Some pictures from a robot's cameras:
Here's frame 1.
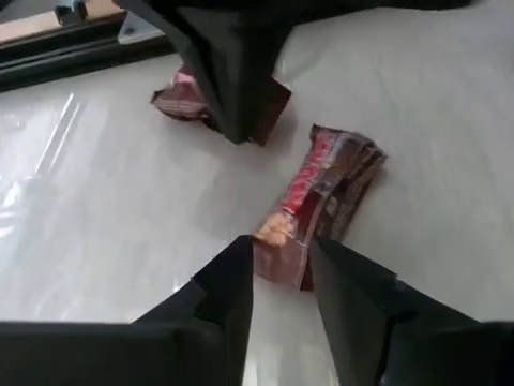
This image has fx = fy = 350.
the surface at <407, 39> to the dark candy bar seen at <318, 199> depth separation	0.10 m.
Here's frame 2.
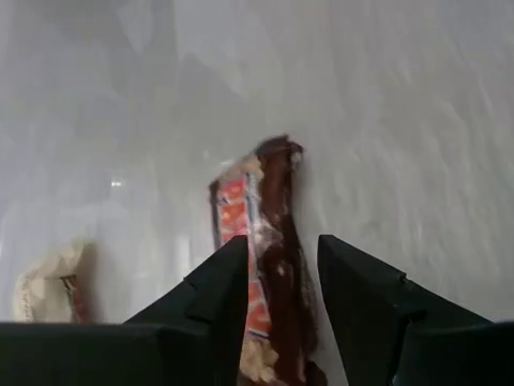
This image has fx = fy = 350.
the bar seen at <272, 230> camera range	0.15 m.
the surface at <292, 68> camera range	0.20 m.
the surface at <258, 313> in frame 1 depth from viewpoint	0.16 m.
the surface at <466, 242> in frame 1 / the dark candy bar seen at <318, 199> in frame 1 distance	0.07 m.
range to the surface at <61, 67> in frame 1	0.32 m.
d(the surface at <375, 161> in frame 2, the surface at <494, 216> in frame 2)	0.06 m.
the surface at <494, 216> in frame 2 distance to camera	0.16 m.
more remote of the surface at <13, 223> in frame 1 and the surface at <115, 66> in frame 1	The surface at <115, 66> in frame 1.
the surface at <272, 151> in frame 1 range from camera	0.22 m.
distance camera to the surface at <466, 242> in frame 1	0.16 m.
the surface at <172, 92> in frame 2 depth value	0.20 m.
